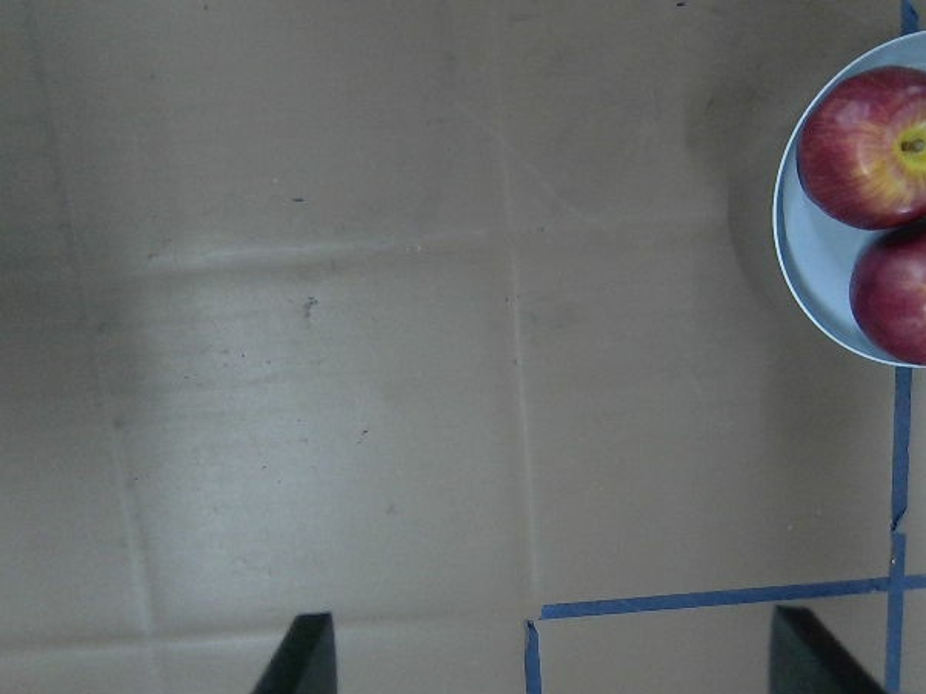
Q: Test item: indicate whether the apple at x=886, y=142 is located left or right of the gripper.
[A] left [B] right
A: B
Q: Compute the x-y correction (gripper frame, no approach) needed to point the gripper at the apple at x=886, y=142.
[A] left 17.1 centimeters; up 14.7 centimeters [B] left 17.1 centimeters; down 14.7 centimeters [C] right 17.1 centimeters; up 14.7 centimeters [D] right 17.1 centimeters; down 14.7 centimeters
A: C
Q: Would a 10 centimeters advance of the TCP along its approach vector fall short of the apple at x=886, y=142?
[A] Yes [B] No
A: A
